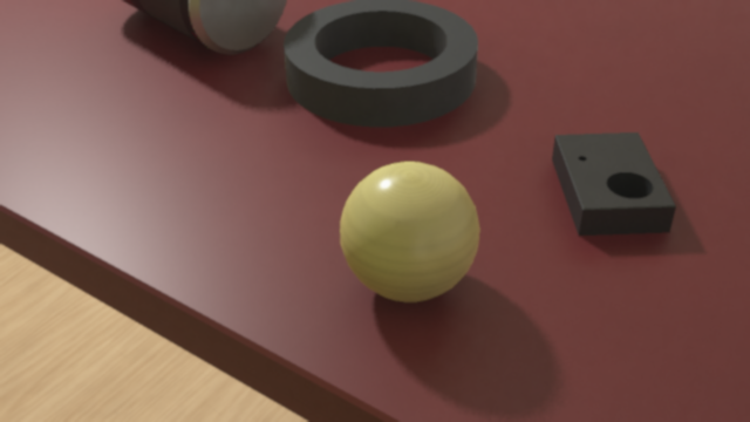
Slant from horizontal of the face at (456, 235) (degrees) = 63
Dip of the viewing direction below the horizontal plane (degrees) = 38
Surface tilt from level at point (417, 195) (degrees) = 23
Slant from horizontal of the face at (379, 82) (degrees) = 2
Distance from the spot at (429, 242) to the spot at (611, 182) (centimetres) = 12.5
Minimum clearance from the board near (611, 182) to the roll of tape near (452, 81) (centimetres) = 6.8
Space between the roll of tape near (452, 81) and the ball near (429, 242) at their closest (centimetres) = 9.6
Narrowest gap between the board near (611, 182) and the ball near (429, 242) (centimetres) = 5.6
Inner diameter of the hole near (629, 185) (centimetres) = 2.1
